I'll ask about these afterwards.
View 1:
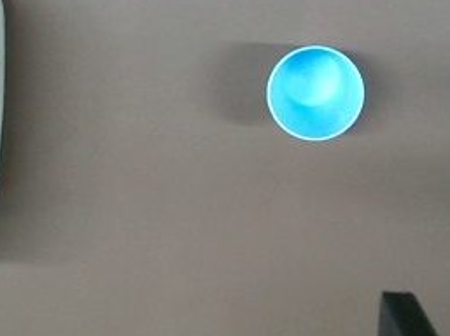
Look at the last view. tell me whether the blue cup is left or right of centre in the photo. right
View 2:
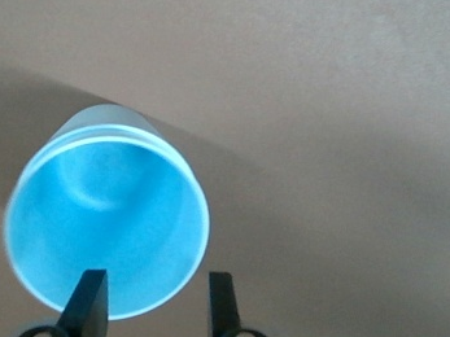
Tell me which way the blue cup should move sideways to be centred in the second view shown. right
